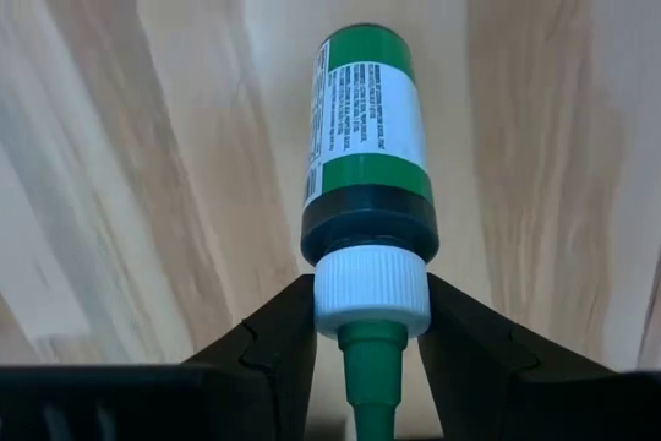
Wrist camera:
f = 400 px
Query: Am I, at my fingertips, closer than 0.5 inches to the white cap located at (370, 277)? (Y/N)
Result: N
